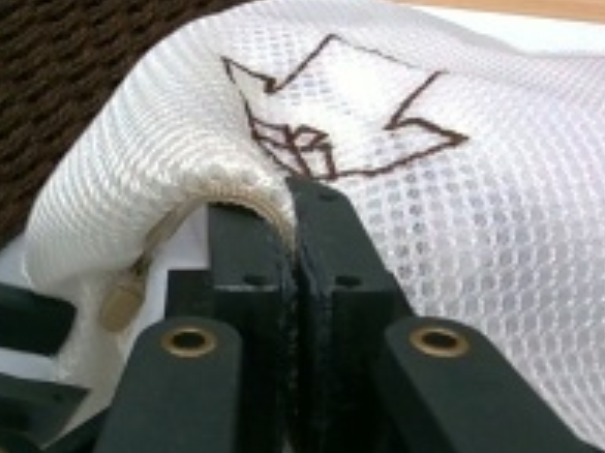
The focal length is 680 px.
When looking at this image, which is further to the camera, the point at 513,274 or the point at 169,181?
the point at 513,274

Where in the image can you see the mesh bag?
(550, 224)

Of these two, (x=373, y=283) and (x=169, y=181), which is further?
(x=169, y=181)

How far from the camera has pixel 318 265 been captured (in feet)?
0.28

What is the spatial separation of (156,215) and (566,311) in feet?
0.30

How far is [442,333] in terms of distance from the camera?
7.5cm

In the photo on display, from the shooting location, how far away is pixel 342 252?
0.288 ft

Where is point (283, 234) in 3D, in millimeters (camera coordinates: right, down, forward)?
(-3, 1, 97)

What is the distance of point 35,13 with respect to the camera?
0.29 m

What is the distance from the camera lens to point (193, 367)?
6.7 cm

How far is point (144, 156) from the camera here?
124 mm

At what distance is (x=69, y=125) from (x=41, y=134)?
0.72 inches

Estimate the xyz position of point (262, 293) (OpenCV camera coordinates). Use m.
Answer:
(-0.005, 0.008, 0.081)

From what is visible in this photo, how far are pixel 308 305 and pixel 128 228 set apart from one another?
0.181 ft

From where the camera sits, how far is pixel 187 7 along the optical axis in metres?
0.38

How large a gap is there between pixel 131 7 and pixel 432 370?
319mm

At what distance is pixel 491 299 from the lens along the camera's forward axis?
0.484 feet
